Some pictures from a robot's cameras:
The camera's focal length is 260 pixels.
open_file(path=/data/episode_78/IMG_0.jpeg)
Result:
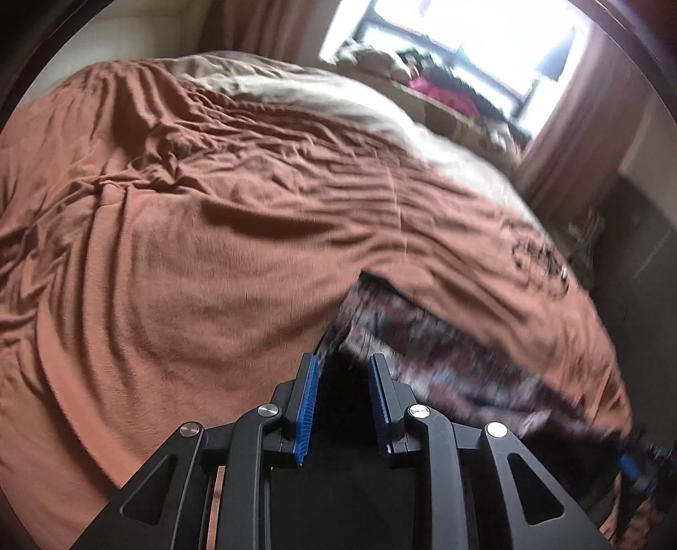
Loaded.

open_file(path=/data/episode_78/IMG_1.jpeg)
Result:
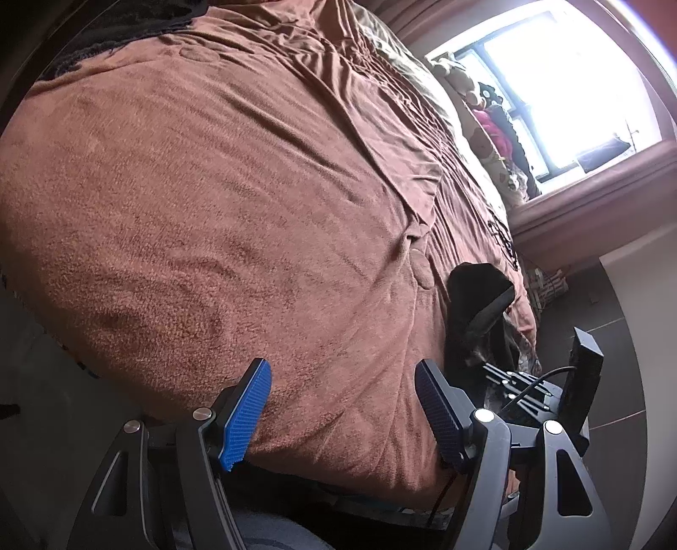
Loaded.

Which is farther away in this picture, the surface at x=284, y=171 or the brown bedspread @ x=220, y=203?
surface at x=284, y=171

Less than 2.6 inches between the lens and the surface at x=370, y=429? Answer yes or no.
No

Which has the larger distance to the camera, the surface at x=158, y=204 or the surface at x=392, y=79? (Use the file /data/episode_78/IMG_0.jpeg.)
surface at x=392, y=79

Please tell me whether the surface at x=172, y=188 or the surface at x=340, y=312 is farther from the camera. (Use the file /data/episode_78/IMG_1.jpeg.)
surface at x=340, y=312

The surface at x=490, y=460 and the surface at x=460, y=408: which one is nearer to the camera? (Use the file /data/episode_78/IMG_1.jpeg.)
surface at x=490, y=460

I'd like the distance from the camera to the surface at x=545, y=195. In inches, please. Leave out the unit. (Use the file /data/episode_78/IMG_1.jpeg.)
49.7

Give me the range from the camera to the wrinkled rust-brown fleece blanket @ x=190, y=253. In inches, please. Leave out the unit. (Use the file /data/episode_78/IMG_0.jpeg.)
8.0

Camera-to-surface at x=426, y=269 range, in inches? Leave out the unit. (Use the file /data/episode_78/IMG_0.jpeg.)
11.6

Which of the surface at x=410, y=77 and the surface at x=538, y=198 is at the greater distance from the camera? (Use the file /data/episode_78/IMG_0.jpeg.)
surface at x=538, y=198

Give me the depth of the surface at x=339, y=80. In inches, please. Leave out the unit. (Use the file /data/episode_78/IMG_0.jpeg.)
27.5

